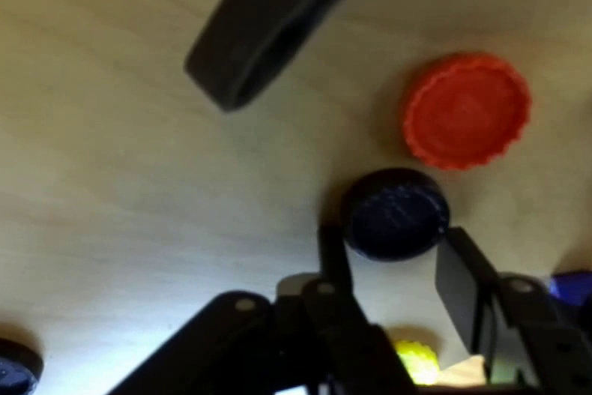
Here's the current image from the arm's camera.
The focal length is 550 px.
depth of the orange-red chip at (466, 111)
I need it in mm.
139 millimetres
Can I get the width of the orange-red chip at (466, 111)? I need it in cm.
3.3 centimetres
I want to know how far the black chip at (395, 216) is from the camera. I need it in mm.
157 millimetres
